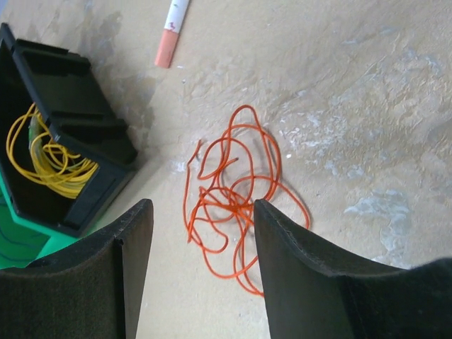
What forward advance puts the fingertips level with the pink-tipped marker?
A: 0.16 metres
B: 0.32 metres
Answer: A
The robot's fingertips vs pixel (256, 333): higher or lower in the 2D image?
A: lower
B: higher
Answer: B
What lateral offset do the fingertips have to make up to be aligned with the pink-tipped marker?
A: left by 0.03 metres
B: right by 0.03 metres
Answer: A
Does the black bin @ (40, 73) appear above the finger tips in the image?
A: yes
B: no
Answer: A
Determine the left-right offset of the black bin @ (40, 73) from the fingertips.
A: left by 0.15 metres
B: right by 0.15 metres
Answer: A
